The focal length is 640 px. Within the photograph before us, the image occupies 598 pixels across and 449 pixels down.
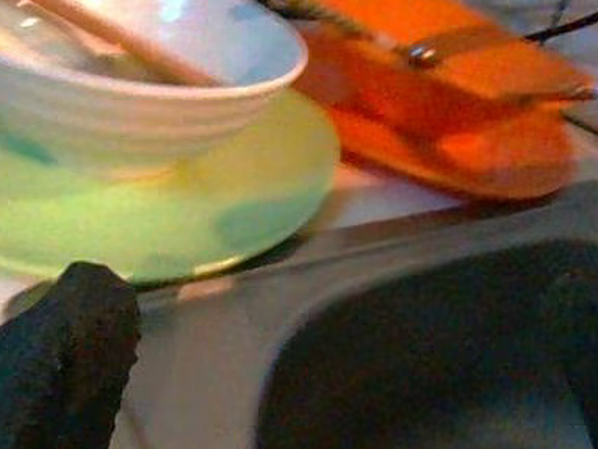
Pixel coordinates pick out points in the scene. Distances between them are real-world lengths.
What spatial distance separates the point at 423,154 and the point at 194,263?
195mm

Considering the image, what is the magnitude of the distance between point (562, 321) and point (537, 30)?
1.553 ft

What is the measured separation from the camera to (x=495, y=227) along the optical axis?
0.340 metres

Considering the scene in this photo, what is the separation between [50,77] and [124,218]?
0.061m

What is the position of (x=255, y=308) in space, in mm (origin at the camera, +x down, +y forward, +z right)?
(31, 234, -17)

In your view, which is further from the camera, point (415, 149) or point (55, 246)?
point (415, 149)

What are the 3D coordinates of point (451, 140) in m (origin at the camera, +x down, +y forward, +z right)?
(-0.053, 0.392, 0.094)

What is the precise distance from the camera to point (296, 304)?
0.800ft

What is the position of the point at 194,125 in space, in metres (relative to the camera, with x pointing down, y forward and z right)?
(-0.035, 0.227, -0.038)

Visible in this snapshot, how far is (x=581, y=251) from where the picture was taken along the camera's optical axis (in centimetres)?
36.1

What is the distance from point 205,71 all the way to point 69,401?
248mm

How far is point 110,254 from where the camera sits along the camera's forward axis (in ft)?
0.725

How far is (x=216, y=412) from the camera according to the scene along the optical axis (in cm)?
19.2

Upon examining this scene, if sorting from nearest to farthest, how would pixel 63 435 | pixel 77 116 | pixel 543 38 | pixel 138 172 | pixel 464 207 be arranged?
pixel 63 435, pixel 77 116, pixel 138 172, pixel 464 207, pixel 543 38

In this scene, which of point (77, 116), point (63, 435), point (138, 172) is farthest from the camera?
point (138, 172)

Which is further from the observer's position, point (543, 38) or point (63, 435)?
point (543, 38)

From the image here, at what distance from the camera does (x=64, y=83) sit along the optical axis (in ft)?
0.656

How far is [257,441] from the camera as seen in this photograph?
0.192 meters

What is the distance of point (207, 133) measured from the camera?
235 millimetres

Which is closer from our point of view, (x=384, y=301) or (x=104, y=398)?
(x=104, y=398)

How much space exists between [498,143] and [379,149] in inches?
3.55

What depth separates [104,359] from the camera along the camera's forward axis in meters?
0.082

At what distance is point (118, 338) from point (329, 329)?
175 millimetres
